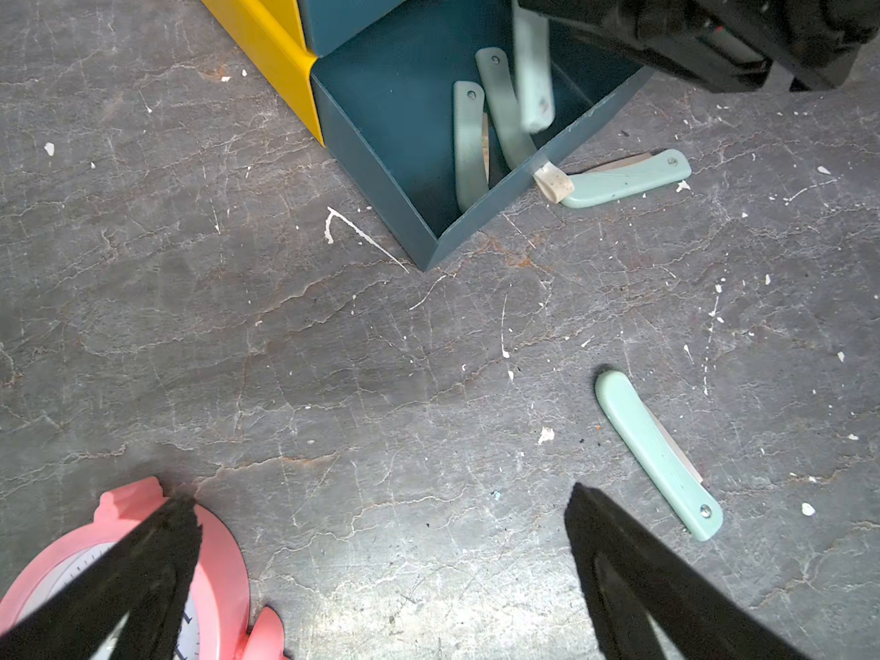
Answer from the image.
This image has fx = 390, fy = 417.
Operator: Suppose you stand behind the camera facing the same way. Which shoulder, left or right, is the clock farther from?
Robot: right
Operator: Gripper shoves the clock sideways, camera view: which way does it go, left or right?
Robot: left
